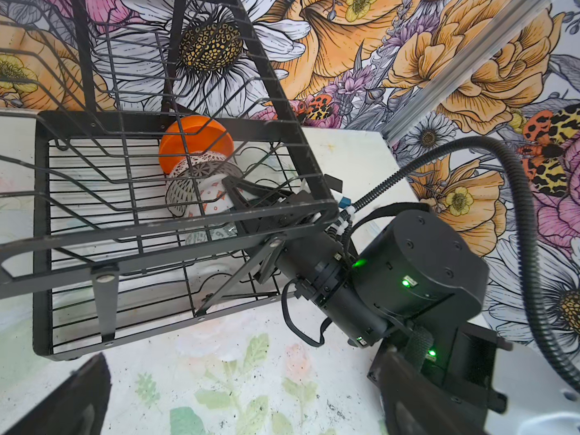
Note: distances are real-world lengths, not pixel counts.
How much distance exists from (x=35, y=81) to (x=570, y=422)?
0.610m

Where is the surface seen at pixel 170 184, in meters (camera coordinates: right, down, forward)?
(-0.161, -0.042, 0.346)

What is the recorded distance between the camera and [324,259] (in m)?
0.255

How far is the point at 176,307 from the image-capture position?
0.339 meters

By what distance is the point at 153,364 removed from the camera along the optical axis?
0.307 metres

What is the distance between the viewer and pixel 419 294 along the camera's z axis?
192 mm

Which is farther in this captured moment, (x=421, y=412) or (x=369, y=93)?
(x=369, y=93)

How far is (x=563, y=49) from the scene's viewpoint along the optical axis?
0.578 m

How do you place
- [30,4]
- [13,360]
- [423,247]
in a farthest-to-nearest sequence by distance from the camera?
1. [30,4]
2. [13,360]
3. [423,247]

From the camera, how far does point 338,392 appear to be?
1.344 ft

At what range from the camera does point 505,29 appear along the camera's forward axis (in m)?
0.626

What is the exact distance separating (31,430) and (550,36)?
0.833 meters

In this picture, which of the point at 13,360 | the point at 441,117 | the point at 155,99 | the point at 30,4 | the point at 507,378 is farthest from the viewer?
the point at 441,117

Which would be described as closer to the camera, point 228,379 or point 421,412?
point 421,412

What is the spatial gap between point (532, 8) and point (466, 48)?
0.103 metres

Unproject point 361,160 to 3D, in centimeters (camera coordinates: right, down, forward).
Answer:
(16.4, -13.0, 70.0)

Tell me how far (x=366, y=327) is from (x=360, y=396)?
24.2cm

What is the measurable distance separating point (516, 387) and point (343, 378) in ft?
0.817

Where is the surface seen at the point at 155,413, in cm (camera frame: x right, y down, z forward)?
(-15.1, 20.5, 28.9)

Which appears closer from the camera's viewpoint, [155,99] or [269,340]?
[269,340]

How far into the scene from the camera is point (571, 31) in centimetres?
57.0

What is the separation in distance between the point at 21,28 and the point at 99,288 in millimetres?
392

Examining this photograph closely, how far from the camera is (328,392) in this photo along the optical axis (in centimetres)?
40.2
